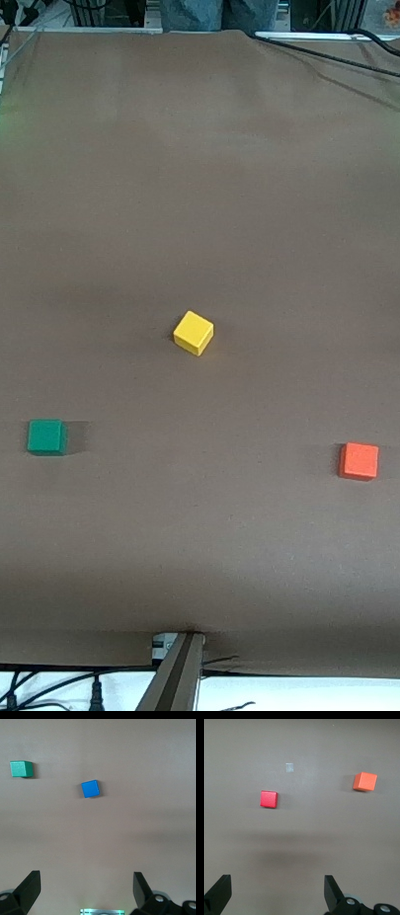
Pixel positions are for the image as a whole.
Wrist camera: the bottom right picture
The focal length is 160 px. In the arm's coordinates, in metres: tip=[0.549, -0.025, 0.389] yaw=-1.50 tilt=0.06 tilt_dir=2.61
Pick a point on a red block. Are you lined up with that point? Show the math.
Red block: pixel (269, 799)
Where the gripper would land: (289, 820)
Offset right in the picture ≈ -0.061 m
Offset up in the picture ≈ 0.076 m
Picture right, in the arm's axes = (cos(yaw), sin(yaw)) = (cos(-1.50), sin(-1.50)) = (0.071, -0.997)
Picture up, in the arm's axes = (-sin(yaw), cos(yaw)) = (0.997, 0.071)
Move = offset right × picture right + offset up × picture up = -0.061 × (0.071, -0.997) + 0.076 × (0.997, 0.071) = (0.071, 0.066) m
New position = tip + move = (0.549, -0.025) + (0.071, 0.066) = (0.620, 0.041) m
Distance to move = √(0.071² + 0.066²) = 0.097 m
Lined up (within 0.02 m)? 0.097 ≥ 0.02, so no
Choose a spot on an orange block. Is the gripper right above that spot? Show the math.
Orange block: pixel (364, 781)
Where the gripper would land: (289, 820)
Offset right in the picture ≈ 0.235 m
Offset up in the picture ≈ 0.128 m
Picture right, in the arm's axes = (cos(yaw), sin(yaw)) = (cos(-1.50), sin(-1.50)) = (0.071, -0.997)
Picture up, in the arm's axes = (-sin(yaw), cos(yaw)) = (0.997, 0.071)
Move = offset right × picture right + offset up × picture up = 0.235 × (0.071, -0.997) + 0.128 × (0.997, 0.071) = (0.144, -0.225) m
New position = tip + move = (0.549, -0.025) + (0.144, -0.225) = (0.693, -0.250) m
Distance to move = √(0.144² + (-0.225)²) = 0.267 m
Lined up (within 0.02 m)? 0.267 ≥ 0.02, so no
